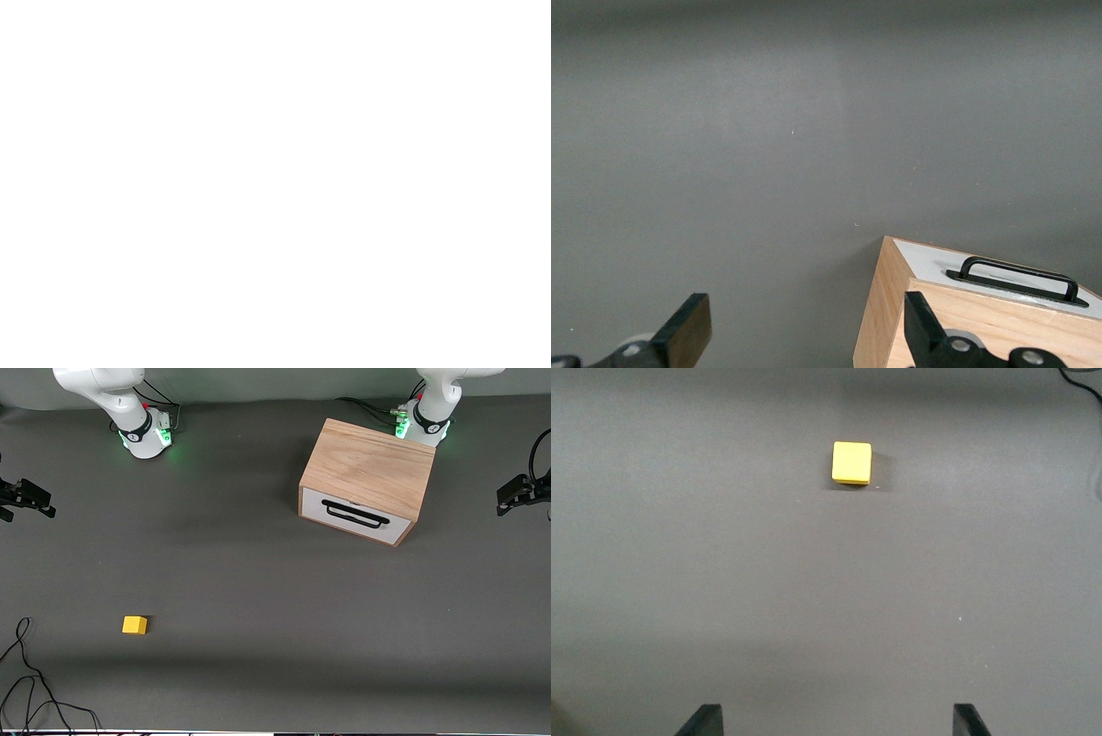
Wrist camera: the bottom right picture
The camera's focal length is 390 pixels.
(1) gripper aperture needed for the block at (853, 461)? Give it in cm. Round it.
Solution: 5
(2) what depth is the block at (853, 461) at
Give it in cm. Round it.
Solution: 53
